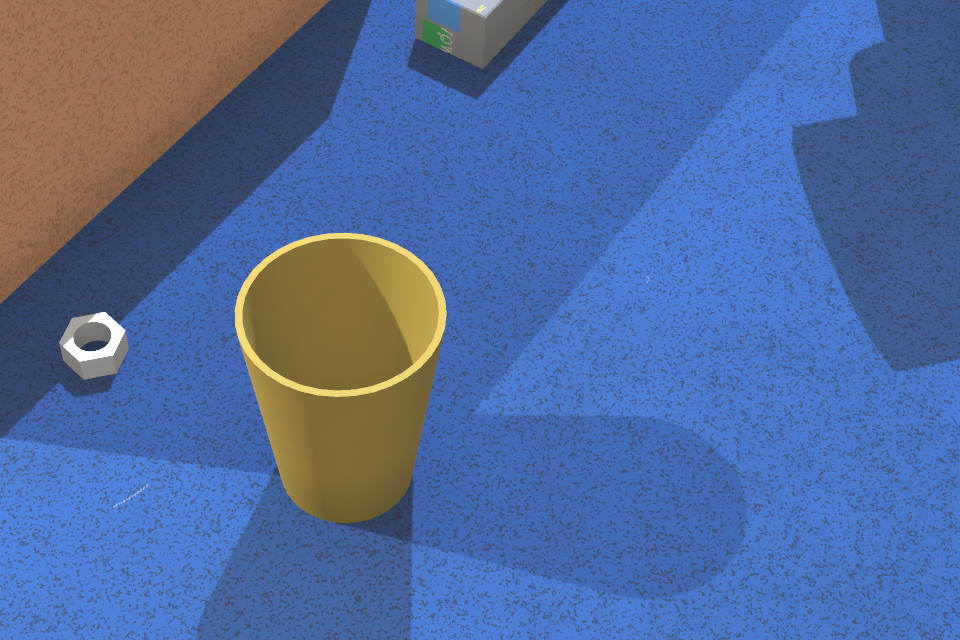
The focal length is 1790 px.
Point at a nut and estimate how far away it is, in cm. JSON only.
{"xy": [94, 332], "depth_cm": 81.6}
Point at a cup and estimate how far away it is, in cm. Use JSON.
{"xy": [342, 342], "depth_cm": 76.4}
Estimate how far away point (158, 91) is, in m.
0.866
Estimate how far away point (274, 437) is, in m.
0.727
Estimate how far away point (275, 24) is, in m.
0.934
